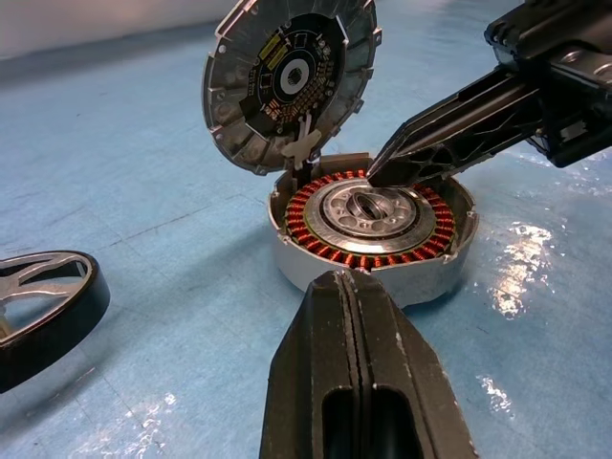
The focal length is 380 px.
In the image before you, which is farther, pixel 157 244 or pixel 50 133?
pixel 50 133

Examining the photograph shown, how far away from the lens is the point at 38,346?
0.390ft

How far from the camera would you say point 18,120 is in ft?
1.084

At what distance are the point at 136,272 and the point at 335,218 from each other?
10.3 centimetres

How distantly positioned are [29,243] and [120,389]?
0.119 meters

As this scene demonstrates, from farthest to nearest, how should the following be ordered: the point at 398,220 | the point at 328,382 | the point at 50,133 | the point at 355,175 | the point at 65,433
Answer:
the point at 50,133, the point at 355,175, the point at 398,220, the point at 65,433, the point at 328,382

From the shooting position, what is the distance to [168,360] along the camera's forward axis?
14.7 cm

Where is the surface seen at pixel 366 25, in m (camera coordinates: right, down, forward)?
(0.027, -0.097, 0.169)

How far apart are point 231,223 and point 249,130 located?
0.066 metres

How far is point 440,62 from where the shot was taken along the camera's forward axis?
433 mm

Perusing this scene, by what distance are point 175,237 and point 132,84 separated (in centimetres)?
27.6

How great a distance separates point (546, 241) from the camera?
199 mm

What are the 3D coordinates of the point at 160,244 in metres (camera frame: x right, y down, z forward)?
(-0.080, 0.006, 0.201)

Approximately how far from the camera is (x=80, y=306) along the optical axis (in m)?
0.134

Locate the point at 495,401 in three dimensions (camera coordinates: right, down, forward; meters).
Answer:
(0.069, 0.061, 0.135)

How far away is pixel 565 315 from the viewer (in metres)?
0.164

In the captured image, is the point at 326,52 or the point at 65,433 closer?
the point at 65,433

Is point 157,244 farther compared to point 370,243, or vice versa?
point 157,244

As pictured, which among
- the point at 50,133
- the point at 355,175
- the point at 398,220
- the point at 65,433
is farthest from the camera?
the point at 50,133

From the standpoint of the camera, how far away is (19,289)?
0.458 ft

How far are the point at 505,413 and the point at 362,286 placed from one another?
0.091 m

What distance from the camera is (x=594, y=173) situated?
251 mm

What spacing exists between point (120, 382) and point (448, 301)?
141mm
